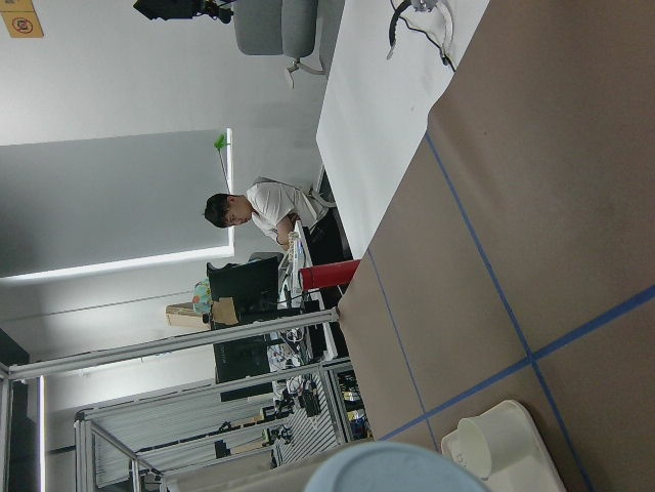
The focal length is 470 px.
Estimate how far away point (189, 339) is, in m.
1.335
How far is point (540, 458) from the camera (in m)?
0.625
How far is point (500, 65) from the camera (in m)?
0.598
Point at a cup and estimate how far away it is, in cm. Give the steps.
Pixel: (496, 438)
Edge pixels: (462, 452), (531, 432)
Size in pixels = √((531 − 462)² + (452 − 432)²) = 72 px
True size ≈ 9.8 cm
Depth = focal length × true size ÷ size in pixels = 470 × 9.8 ÷ 72 = 64.0 cm
